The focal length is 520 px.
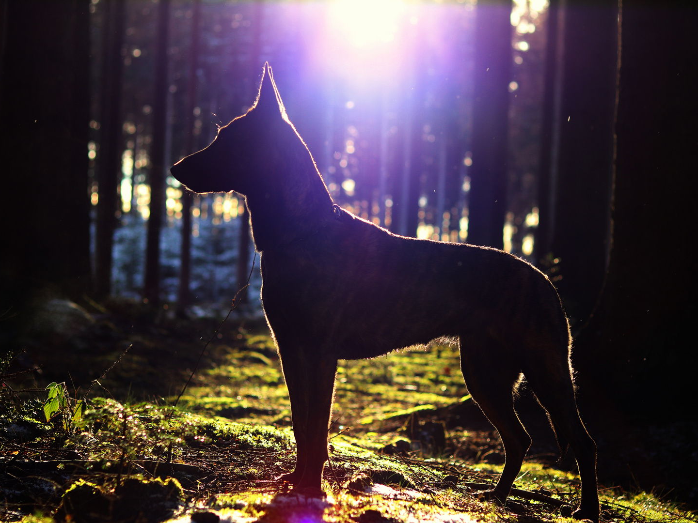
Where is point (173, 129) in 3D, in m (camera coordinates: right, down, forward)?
(-13.46, -10.14, 39.48)

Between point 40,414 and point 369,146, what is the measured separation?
42.4m

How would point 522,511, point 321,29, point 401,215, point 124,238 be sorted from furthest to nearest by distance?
point 401,215 → point 124,238 → point 321,29 → point 522,511

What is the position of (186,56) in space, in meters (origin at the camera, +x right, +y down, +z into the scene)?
(-10.14, -12.77, 32.07)

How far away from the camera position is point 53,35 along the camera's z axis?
9210 mm

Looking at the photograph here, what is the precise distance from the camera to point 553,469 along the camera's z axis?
18.1 feet

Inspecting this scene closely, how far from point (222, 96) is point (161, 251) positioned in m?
12.5

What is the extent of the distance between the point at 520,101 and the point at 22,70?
101ft

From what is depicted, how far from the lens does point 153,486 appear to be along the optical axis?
2939 mm

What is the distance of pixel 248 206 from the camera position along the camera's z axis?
4.01 m

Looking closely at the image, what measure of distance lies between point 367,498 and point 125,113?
37.3 metres

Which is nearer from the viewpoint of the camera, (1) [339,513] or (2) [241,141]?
(1) [339,513]

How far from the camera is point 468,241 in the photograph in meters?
12.2

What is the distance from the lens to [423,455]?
18.4 ft

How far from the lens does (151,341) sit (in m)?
10.4

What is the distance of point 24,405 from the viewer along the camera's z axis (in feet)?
13.7

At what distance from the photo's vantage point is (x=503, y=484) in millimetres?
4128

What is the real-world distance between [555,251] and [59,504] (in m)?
11.2

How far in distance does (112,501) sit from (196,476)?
1.10 meters

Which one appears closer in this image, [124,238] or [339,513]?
[339,513]

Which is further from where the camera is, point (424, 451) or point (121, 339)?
point (121, 339)

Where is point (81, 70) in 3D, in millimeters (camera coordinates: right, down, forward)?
(-6142, -4382, 11774)

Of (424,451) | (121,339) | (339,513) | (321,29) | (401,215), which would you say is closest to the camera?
(339,513)
